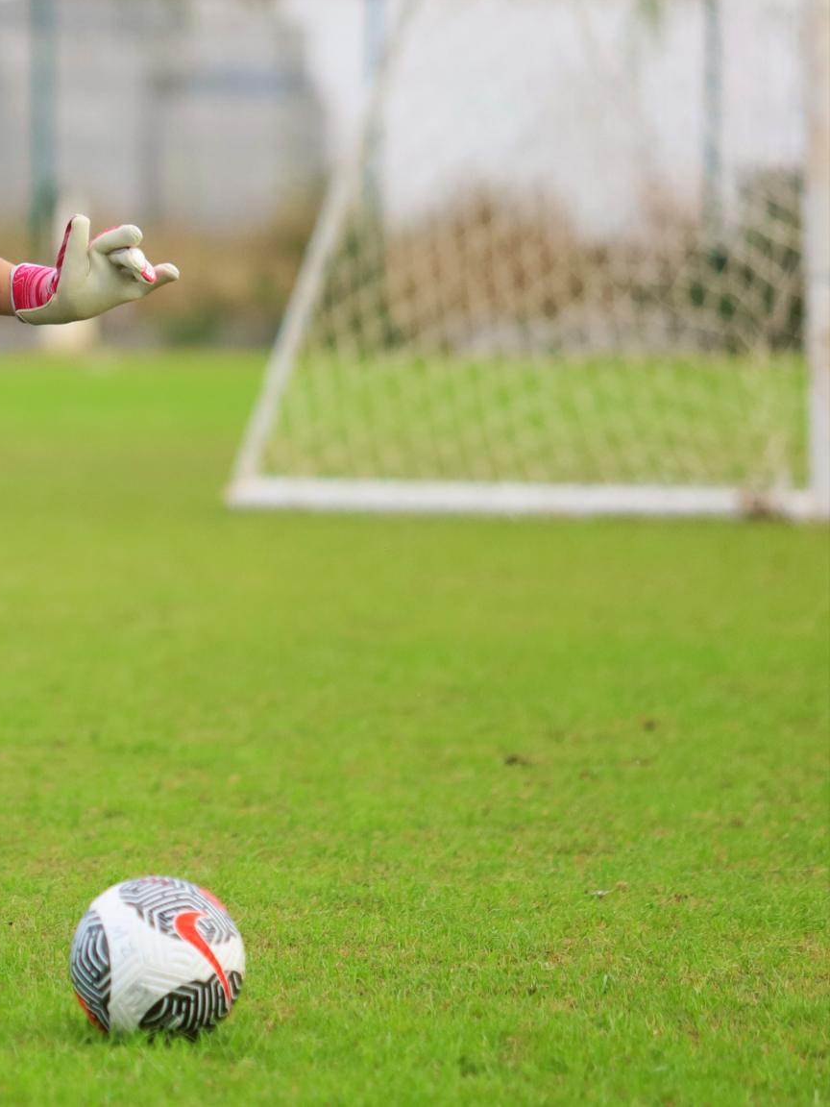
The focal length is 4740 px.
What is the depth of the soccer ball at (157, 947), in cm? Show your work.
Edge pixels: (70, 955), (245, 955)
Physical size ~ 30.2 cm
Size in pixels = 245 - 70 = 175 px
Depth = focal length * physical size / size in pixels = 4740 * 30.2 / 175 = 818.0 cm
